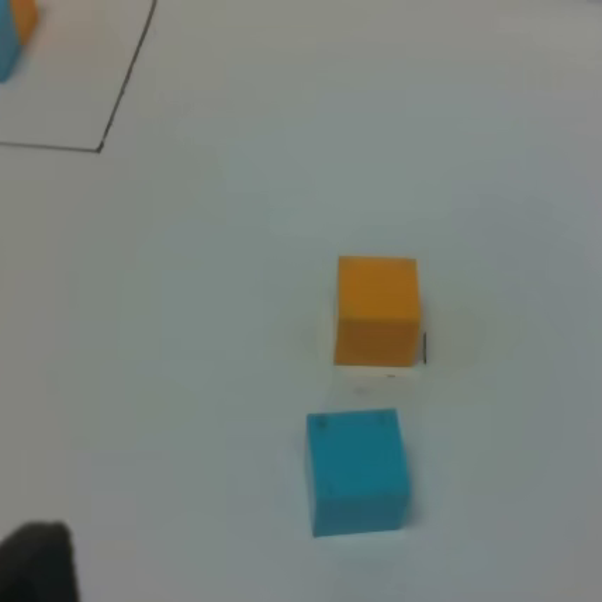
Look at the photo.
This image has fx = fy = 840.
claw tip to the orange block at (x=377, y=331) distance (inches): 11.7
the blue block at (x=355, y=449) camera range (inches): 14.3
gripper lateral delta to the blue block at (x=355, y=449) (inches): right by 0.6
